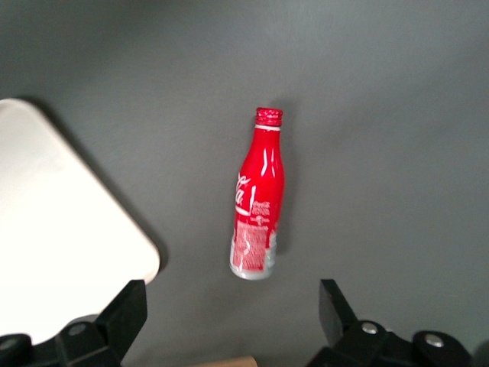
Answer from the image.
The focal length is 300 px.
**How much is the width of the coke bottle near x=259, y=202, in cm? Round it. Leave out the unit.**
5

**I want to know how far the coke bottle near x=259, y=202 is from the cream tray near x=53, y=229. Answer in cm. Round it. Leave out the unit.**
26

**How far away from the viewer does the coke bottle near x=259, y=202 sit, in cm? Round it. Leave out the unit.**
30

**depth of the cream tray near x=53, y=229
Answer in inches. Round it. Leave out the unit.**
14

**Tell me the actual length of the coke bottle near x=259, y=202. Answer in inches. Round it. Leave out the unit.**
7

